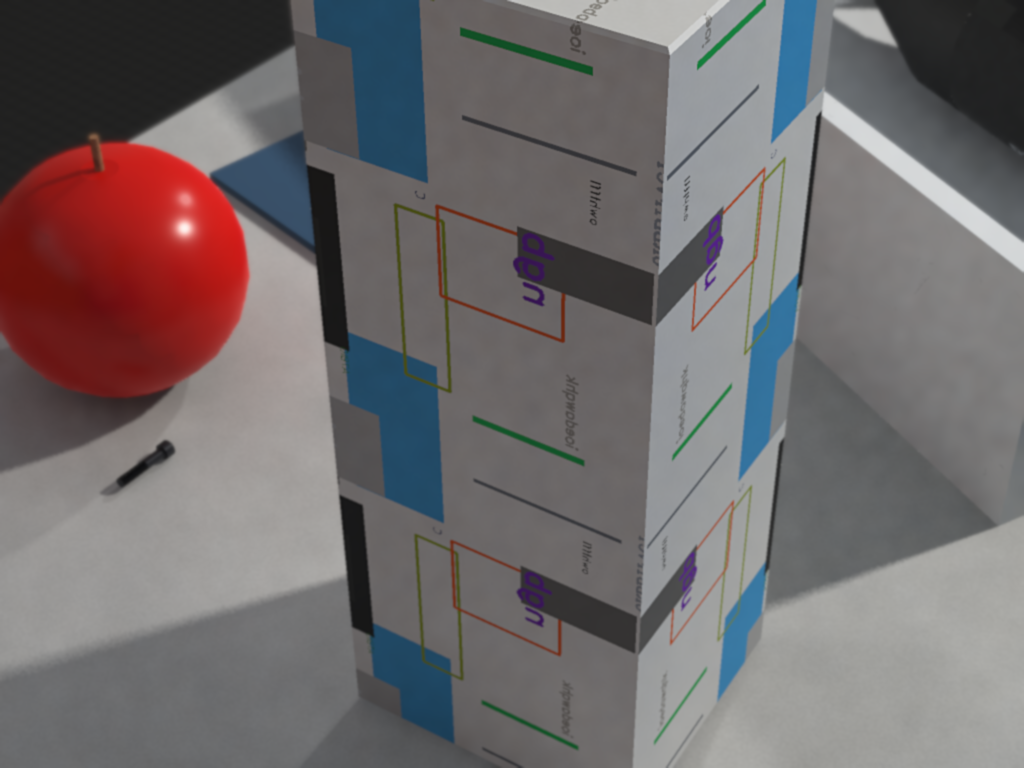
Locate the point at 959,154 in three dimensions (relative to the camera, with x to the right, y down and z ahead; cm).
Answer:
(14.7, -7.6, 59.5)

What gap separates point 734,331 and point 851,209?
15.2 centimetres

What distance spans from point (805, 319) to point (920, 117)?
130mm

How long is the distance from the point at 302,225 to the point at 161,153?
81 millimetres

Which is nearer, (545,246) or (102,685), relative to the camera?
(545,246)

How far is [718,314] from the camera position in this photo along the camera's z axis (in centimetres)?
33.0

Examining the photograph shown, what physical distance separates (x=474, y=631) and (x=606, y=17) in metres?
0.153

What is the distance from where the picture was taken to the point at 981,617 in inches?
17.39

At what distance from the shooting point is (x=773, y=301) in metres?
0.355

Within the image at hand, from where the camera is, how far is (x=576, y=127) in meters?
0.289

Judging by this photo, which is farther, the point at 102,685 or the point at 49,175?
the point at 49,175

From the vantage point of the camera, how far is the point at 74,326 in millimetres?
468

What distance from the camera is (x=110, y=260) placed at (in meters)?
0.465

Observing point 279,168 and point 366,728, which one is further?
point 279,168

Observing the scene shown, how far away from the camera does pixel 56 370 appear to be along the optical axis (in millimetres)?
481

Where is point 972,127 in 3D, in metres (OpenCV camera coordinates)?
(0.155, -0.086, 0.608)

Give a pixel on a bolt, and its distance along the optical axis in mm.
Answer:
(147, 462), 483 mm

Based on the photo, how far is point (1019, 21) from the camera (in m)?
0.559
